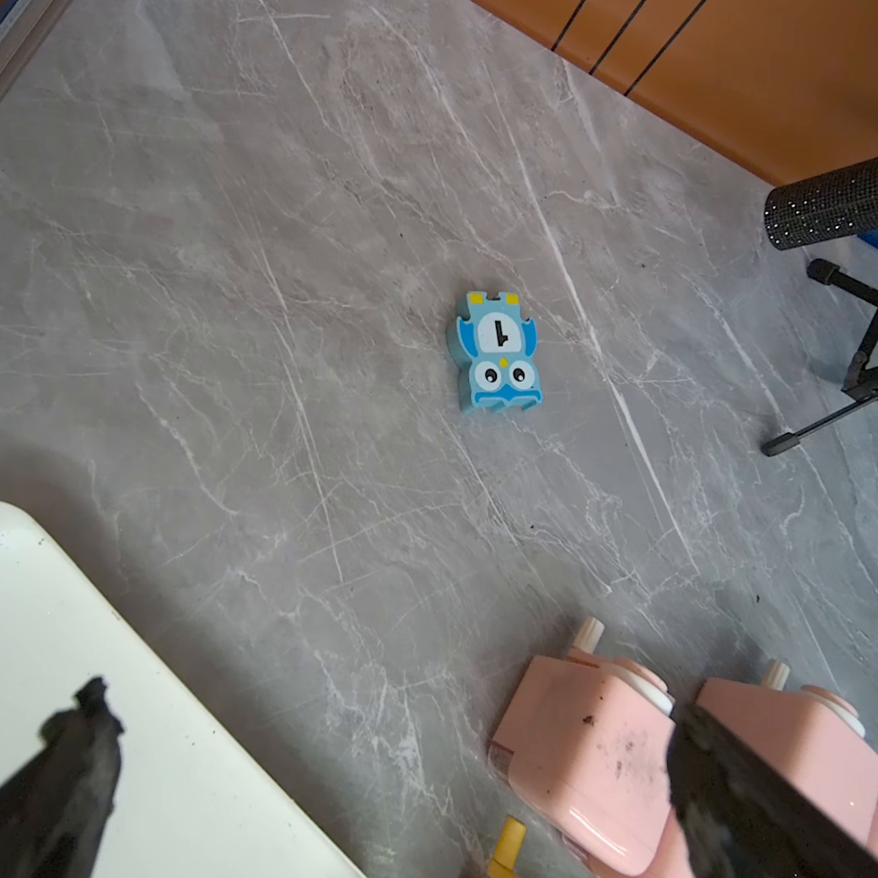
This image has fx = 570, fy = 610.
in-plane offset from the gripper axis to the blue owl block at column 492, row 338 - Right: 2.2 inches; down: 1.2 inches.
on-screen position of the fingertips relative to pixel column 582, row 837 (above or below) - Above.
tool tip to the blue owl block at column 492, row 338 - 10.9 inches.
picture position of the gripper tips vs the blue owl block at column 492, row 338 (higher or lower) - Lower.
